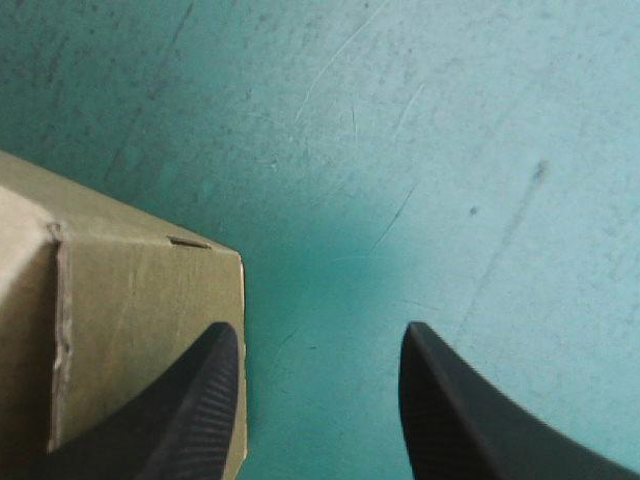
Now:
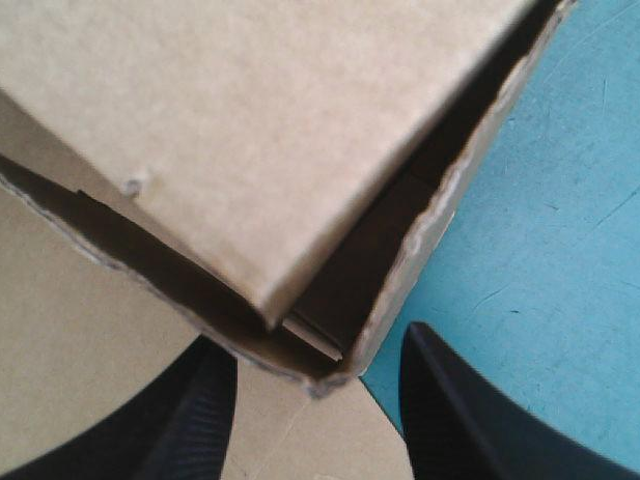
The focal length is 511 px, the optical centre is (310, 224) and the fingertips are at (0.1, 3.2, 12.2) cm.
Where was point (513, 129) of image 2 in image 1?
[276, 171]
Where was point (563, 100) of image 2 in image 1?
[318, 134]
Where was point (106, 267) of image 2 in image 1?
out of view
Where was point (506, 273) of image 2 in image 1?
[298, 313]
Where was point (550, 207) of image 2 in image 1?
[325, 244]
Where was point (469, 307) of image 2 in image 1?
[271, 353]
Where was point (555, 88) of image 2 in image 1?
[308, 123]
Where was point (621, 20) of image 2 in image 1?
[357, 41]
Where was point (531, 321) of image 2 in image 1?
[329, 353]
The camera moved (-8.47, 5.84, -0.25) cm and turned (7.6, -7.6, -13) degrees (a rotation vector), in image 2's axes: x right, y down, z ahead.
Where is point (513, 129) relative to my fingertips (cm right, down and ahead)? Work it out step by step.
Same point in image 1: (276, 171)
Lens distortion: small
Corrected for the turn = (276, 171) rotated by (-7.6, 7.6, 13) degrees = (348, 240)
Shift in x = 348 - 513 = -165 px
Pixels from centre = 348 - 310 = 38 px
Depth = (focal length * move right - pixels from centre * move ahead) / shift = (511 * (-8.47) - 38 * (-0.25)) / (-165) = (-4328.17 - (-9.5)) / (-165) = -4318.67 / (-165) = 26.2 cm
Right of the camera = (x - centre x) * depth / focal length = (513 - 310) * 26.2 / 511 = 10.4 cm
Down from the camera = (y - centre y) * depth / focal length = (129 - 224) * 26.2 / 511 = -4.9 cm
From the fingertips = (right, down, depth) - fingertips = (10.4, -4.9, 26.2) - (0.1, 3.2, 12.2) = (10.3, -8.1, 14.0) cm
Would the fingertips close on that exact spot? no
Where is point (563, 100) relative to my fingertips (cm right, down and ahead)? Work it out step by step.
Same point in image 1: (318, 134)
Lens distortion: small
Corrected for the turn = (318, 134) rotated by (-7.6, 7.6, 13) degrees = (398, 213)
Shift in x = 398 - 563 = -165 px
Pixels from centre = 398 - 310 = 88 px
Depth = (focal length * move right - pixels from centre * move ahead) / shift = (511 * (-8.47) - 88 * (-0.25)) / (-165) = (-4328.17 - (-22)) / (-165) = -4306.17 / (-165) = 26.1 cm
Right of the camera = (x - centre x) * depth / focal length = (563 - 310) * 26.1 / 511 = 12.9 cm
Down from the camera = (y - centre y) * depth / focal length = (100 - 224) * 26.1 / 511 = -6.3 cm
From the fingertips = (right, down, depth) - fingertips = (12.9, -6.3, 26.1) - (0.1, 3.2, 12.2) = (12.8, -9.5, 13.9) cm
Would the fingertips close on that exact spot? no
